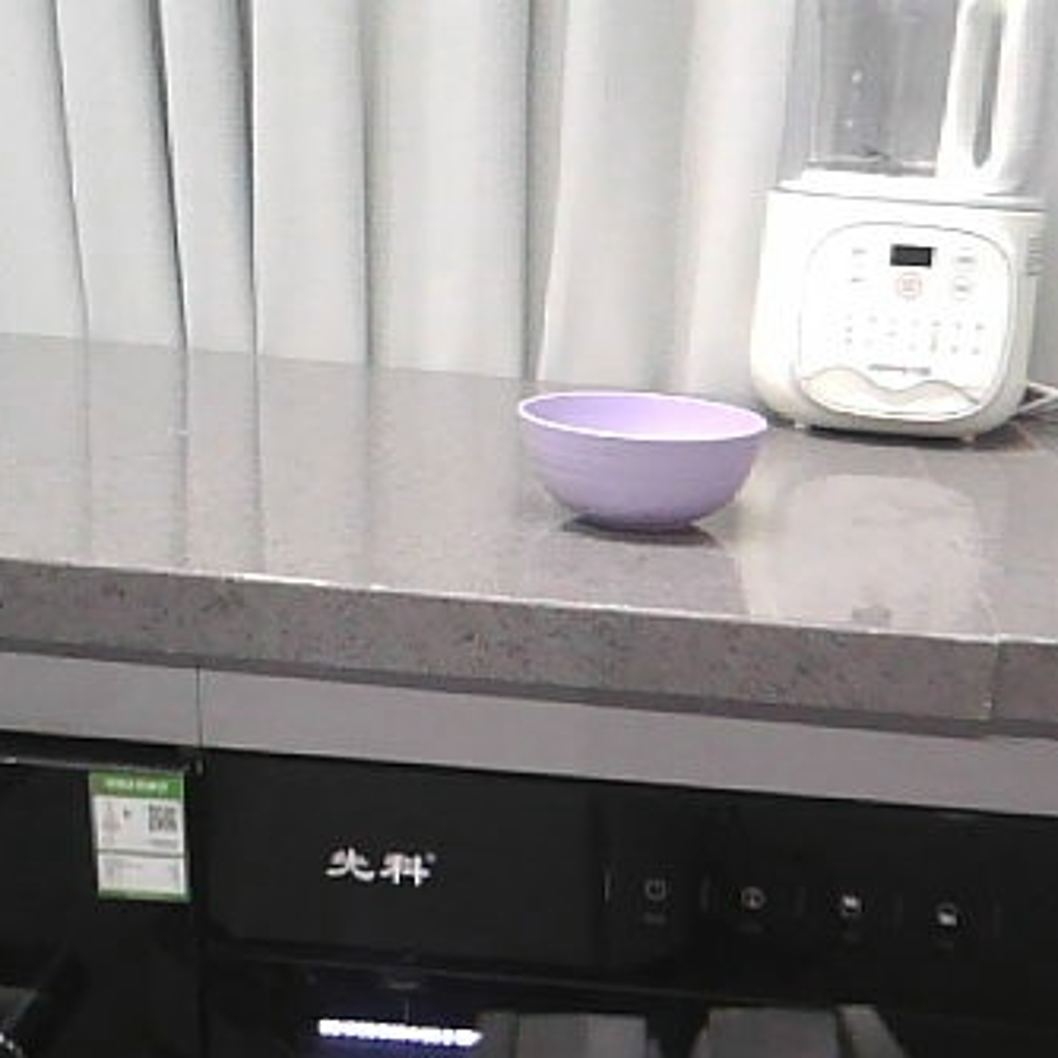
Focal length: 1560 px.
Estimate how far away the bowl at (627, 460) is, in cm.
80.1
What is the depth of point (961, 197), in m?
1.071
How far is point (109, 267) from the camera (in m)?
1.283
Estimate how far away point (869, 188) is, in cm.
106.9
